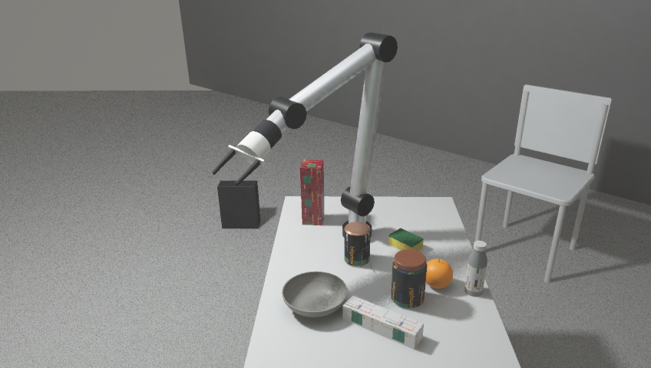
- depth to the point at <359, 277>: 1.40 m
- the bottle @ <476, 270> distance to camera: 1.29 m
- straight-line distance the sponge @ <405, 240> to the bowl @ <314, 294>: 0.34 m
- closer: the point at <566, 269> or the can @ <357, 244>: the can @ <357, 244>
